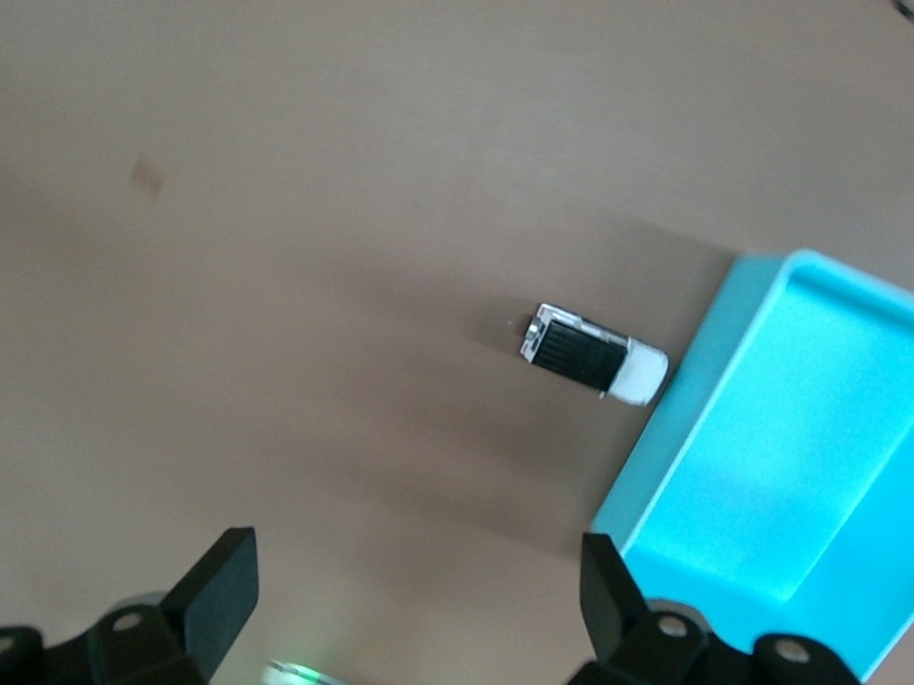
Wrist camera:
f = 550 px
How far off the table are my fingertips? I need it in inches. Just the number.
13.9
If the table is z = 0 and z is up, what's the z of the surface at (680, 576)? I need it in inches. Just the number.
0.7
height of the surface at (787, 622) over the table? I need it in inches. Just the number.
1.1
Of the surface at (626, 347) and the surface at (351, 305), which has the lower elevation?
surface at (351, 305)
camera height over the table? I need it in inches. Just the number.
19.5
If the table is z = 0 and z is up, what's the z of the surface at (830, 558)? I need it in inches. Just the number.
0.7
